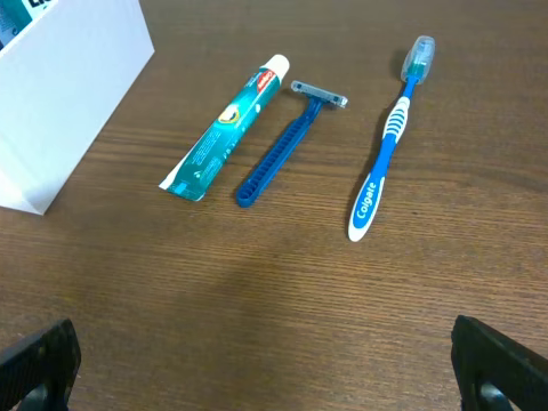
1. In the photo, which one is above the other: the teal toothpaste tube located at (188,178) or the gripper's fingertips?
the teal toothpaste tube located at (188,178)
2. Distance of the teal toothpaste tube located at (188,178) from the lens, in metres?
around 0.25 meters
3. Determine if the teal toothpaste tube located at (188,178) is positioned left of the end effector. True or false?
true
